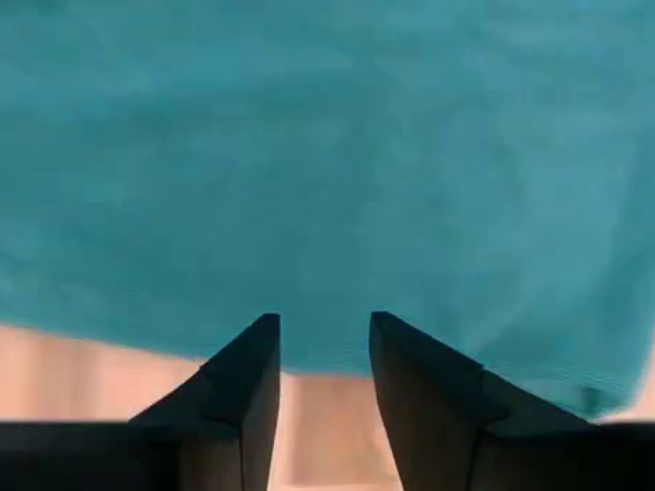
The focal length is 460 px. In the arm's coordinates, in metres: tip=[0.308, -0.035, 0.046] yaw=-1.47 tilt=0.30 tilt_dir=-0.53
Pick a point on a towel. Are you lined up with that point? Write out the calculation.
Towel: pixel (259, 169)
Spot straight below the gripper: (288, 291)
Offset right in the image ≈ -0.010 m
Offset up in the image ≈ 0.045 m
Image right, in the arm's axes = (cos(yaw), sin(yaw)) = (cos(-1.47), sin(-1.47)) = (0.101, -0.995)
Image up, in the arm's axes = (-sin(yaw), cos(yaw)) = (0.995, 0.101)
Move = offset right · image right + offset up · image up = -0.010 · (0.101, -0.995) + 0.045 · (0.995, 0.101) = (0.044, 0.014) m
Target = tip + move = (0.308, -0.035) + (0.044, 0.014) = (0.352, -0.021) m
Distance to move = √(0.044² + 0.014²) = 0.046 m
Lined up (within 0.02 m)? 0.046 ≥ 0.02, so no
